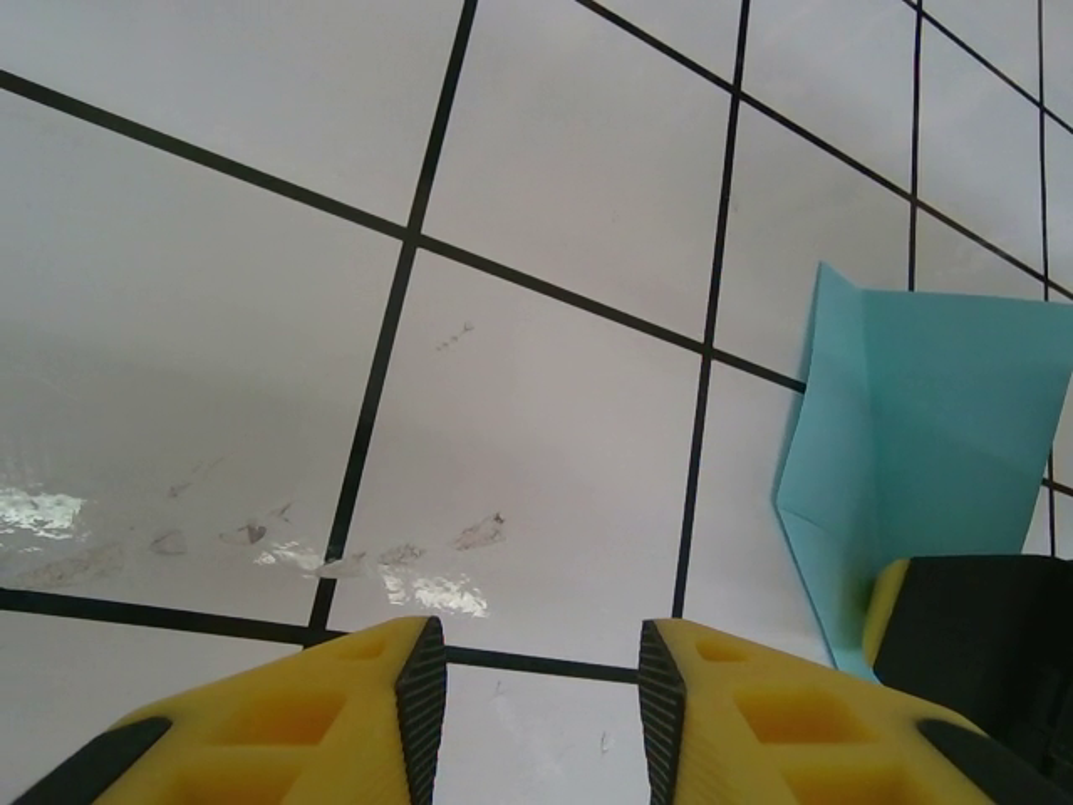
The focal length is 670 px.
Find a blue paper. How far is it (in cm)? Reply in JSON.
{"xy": [926, 428], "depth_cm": 24.2}
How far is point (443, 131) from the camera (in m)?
0.181
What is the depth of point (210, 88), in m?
0.155
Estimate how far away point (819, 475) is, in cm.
22.6
